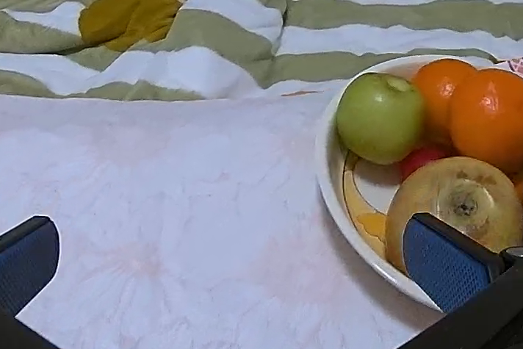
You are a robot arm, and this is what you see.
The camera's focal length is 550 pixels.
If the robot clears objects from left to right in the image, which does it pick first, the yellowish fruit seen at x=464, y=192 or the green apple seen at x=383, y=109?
the green apple
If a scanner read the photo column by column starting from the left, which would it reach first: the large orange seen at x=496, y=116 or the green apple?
the green apple
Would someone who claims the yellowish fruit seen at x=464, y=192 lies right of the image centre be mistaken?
no
